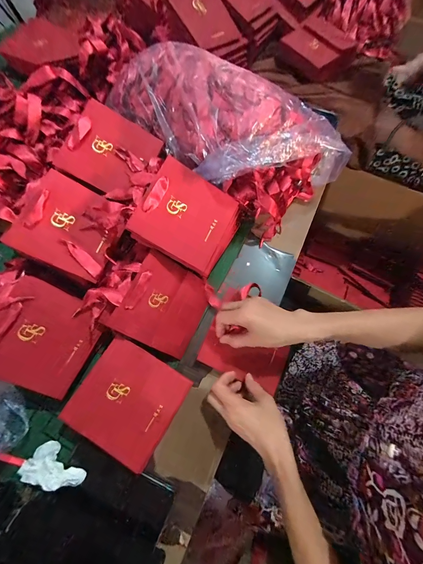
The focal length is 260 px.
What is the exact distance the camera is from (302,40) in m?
0.627

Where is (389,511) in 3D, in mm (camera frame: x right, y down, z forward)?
(166, 214, 241)

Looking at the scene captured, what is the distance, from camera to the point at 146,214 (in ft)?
1.281

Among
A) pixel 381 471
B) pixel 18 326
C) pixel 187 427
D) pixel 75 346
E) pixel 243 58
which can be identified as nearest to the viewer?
pixel 381 471

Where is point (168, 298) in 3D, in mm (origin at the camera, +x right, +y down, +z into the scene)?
(-72, 27, 427)

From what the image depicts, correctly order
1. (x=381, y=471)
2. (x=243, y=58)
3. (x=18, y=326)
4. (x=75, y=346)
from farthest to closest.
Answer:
(x=243, y=58), (x=75, y=346), (x=18, y=326), (x=381, y=471)

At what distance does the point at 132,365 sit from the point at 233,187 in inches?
13.50

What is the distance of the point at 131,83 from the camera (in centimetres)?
47.3

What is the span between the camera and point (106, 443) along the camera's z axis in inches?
14.16

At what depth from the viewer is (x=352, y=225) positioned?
86.0cm

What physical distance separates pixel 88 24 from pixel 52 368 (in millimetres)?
641

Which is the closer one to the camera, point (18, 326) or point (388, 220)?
point (18, 326)

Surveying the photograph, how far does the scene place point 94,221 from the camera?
425 millimetres

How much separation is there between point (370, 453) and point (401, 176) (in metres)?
0.781

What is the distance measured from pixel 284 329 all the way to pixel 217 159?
28.5 cm

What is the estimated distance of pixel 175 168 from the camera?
0.408 metres

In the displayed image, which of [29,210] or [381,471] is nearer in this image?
[381,471]

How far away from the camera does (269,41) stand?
0.621m

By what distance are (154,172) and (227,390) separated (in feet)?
1.163

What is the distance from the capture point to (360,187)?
75.4 cm

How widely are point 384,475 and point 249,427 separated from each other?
0.152 metres

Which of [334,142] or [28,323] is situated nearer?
[28,323]

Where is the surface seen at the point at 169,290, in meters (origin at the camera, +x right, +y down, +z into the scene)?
(-0.070, 0.014, 0.428)
